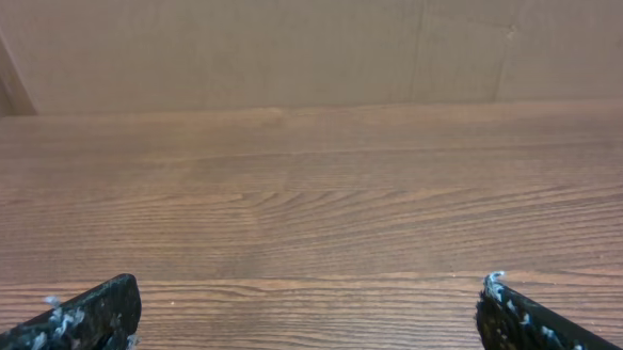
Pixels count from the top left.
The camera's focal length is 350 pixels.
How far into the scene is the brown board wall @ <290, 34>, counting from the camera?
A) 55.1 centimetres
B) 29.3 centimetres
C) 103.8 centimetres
A
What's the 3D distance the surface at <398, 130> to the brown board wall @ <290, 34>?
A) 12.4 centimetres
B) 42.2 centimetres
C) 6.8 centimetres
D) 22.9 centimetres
D
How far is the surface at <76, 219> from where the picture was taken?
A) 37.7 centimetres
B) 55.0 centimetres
A
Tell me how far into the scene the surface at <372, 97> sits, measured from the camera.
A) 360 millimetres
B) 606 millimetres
B
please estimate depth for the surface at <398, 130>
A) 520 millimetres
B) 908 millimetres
A
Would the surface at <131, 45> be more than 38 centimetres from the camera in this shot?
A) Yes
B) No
A
